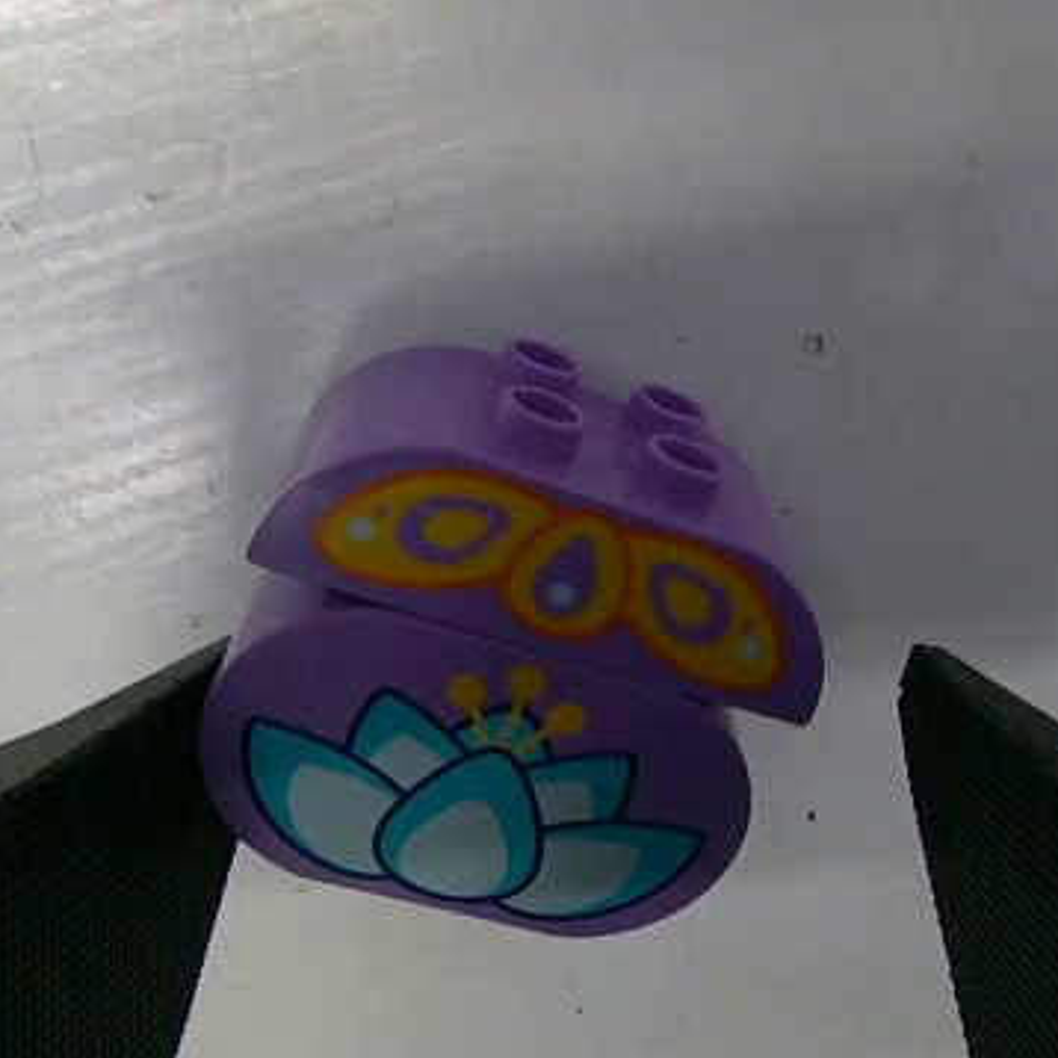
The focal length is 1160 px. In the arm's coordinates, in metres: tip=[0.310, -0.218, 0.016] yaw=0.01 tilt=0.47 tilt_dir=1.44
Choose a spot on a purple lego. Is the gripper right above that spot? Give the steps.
Purple lego: at (521, 589)
Going straight down, the gripper lands at: (579, 662)
Error right in the image ≈ -0.007 m
Error up in the image ≈ 0.028 m
Image right, in the arm's axes = (cos(yaw), sin(yaw)) = (cos(0.01), sin(0.01)) = (1.000, 0.010)
Image up, in the arm's axes = (-sin(yaw), cos(yaw)) = (-0.010, 1.000)
Move = error right · image right + error up · image up = -0.007 · (1.000, 0.010) + 0.028 · (-0.010, 1.000) = (-0.007, 0.028) m
Goal = tip + move = (0.310, -0.218) + (-0.007, 0.028) = (0.303, -0.190) m
Distance to move = √((-0.007)² + 0.028²) = 0.029 m
Lined up (within 0.02 m)? 0.029 ≥ 0.02, so no
